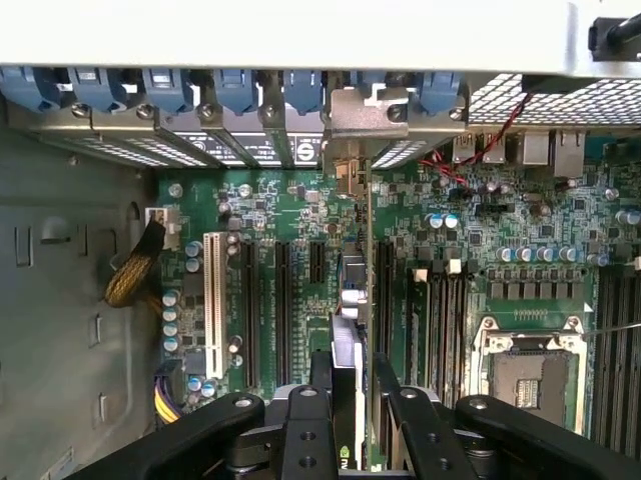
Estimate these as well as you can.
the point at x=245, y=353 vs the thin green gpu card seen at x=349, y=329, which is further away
the point at x=245, y=353
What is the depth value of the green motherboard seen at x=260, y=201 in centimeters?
~23.9 centimeters
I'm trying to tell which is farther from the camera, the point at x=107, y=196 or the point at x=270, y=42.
the point at x=107, y=196
